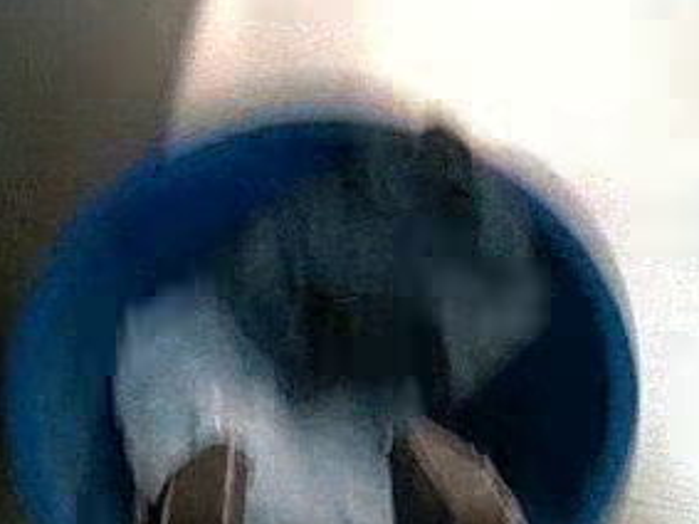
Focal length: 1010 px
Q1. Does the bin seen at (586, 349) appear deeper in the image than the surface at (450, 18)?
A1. Nope

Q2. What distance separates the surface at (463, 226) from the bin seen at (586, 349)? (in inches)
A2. 3.3 in

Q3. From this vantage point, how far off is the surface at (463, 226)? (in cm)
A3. 49.5 cm

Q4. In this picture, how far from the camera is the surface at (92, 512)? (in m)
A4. 0.455 m

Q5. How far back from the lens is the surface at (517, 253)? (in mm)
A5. 498 mm

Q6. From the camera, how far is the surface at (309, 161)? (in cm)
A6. 52.0 cm

